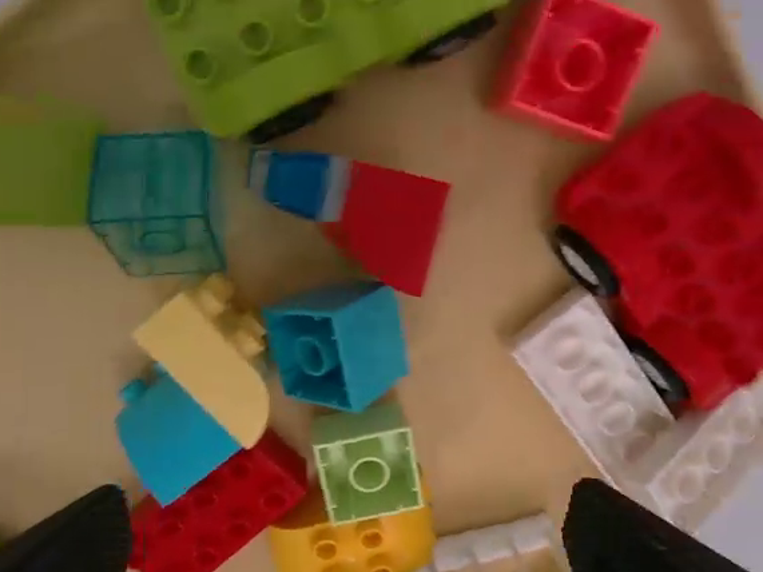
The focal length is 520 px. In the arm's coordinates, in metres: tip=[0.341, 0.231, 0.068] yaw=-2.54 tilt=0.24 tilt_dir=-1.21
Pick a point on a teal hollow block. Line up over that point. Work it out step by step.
Teal hollow block: at (337, 334)
Where the gripper would land: (335, 380)
Offset right in the picture ≈ 0.000 m
Offset up in the picture ≈ 0.017 m
Picture right, in the arm's axes = (cos(yaw), sin(yaw)) = (cos(-2.54), sin(-2.54)) = (-0.824, -0.566)
Picture up, in the arm's axes = (-sin(yaw), cos(yaw)) = (0.566, -0.824)
Move = offset right × picture right + offset up × picture up = 0.000 × (-0.824, -0.566) + 0.017 × (0.566, -0.824) = (0.010, -0.014) m
New position = tip + move = (0.341, 0.231) + (0.010, -0.014) = (0.351, 0.217) m
Distance to move = √(0.010² + (-0.014)²) = 0.017 m
Already lined up (within 0.02 m)? 0.017 < 0.02, so yes
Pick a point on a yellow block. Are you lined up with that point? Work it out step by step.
Yellow block: at (203, 341)
Where the gripper would land: (335, 380)
Offset right in the picture ≈ -0.039 m
Offset up in the picture ≈ 0.016 m
Picture right, in the arm's axes = (cos(yaw), sin(yaw)) = (cos(-2.54), sin(-2.54)) = (-0.824, -0.566)
Picture up, in the arm's axes = (-sin(yaw), cos(yaw)) = (0.566, -0.824)
Move = offset right × picture right + offset up × picture up = -0.039 × (-0.824, -0.566) + 0.016 × (0.566, -0.824) = (0.041, 0.009) m
New position = tip + move = (0.341, 0.231) + (0.041, 0.009) = (0.382, 0.240) m
Distance to move = √(0.041² + 0.009²) = 0.042 m
Lined up (within 0.02 m)? 0.042 ≥ 0.02, so no
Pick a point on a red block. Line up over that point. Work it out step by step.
Red block: at (189, 537)
Where the gripper would land: (335, 380)
Offset right in the picture ≈ -0.051 m
Offset up in the picture ≈ -0.056 m
Picture right, in the arm's axes = (cos(yaw), sin(yaw)) = (cos(-2.54), sin(-2.54)) = (-0.824, -0.566)
Picture up, in the arm's axes = (-sin(yaw), cos(yaw)) = (0.566, -0.824)
Move = offset right × picture right + offset up × picture up = -0.051 × (-0.824, -0.566) + (-0.056) × (0.566, -0.824) = (0.010, 0.075) m
New position = tip + move = (0.341, 0.231) + (0.010, 0.075) = (0.351, 0.306) m
Distance to move = √(0.010² + 0.075²) = 0.076 m
Already lined up (within 0.02 m)? 0.076 ≥ 0.02, so no
